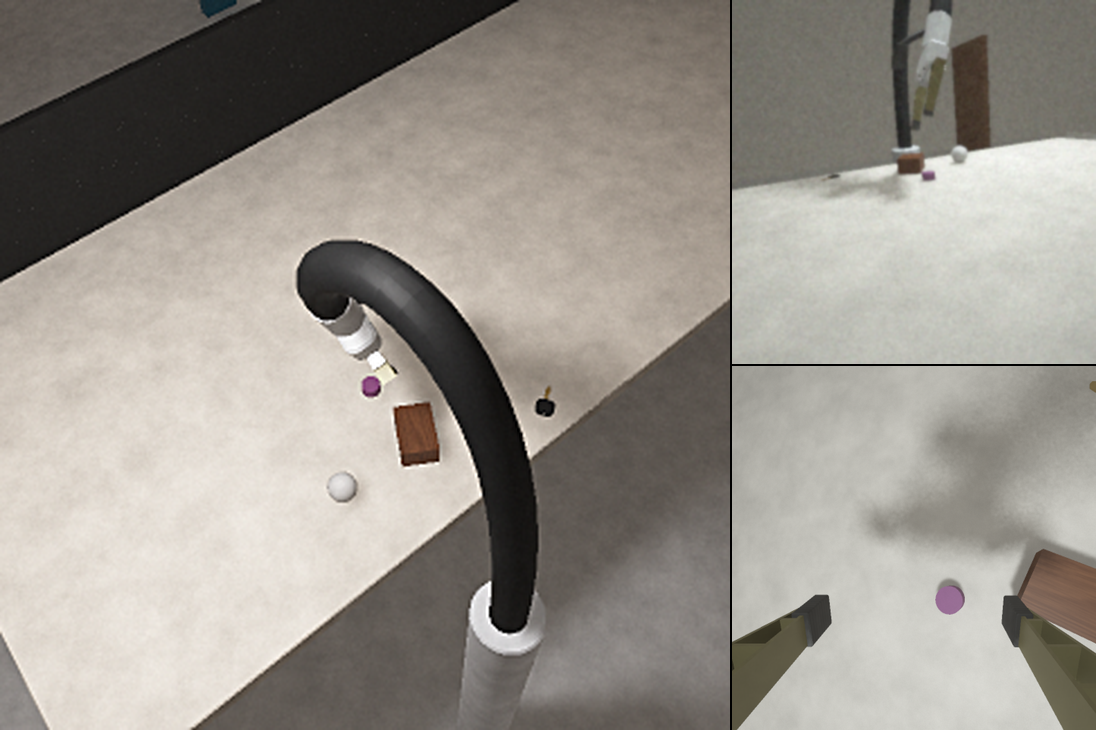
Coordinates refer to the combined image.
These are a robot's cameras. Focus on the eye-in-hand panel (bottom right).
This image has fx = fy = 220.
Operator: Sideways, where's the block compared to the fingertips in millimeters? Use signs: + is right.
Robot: +122
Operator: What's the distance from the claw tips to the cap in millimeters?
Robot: 96
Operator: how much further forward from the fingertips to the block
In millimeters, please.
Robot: 41
